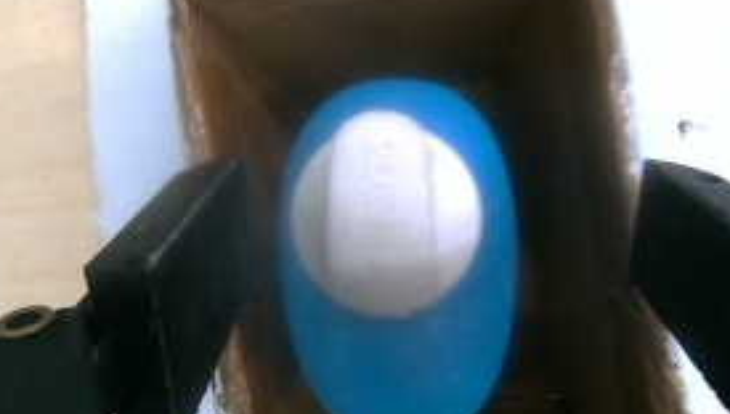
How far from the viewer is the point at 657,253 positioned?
0.093 meters

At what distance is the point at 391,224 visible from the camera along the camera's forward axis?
0.089 m

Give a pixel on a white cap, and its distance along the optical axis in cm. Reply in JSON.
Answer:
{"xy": [394, 266], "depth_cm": 9.2}

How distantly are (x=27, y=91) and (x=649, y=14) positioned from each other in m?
0.347

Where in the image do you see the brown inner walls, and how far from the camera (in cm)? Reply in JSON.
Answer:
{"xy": [564, 163], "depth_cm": 17.3}

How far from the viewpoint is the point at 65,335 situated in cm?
6.7

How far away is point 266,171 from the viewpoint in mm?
181

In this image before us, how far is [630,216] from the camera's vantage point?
0.107 metres

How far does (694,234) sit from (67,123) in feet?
1.107

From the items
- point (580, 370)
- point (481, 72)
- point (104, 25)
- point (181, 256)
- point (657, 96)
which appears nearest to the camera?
point (181, 256)

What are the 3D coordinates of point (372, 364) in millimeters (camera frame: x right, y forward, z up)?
(2, 117, -31)

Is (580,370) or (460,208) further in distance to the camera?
(580,370)

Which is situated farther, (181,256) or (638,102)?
(638,102)

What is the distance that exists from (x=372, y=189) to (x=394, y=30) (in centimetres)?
10.5

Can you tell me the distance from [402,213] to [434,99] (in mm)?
41

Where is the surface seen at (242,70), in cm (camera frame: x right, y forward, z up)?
(-3.5, 16.7, 4.0)

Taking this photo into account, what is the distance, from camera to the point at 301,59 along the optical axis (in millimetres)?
186

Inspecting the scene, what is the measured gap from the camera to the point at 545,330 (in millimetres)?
255

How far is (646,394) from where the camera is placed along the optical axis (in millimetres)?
131
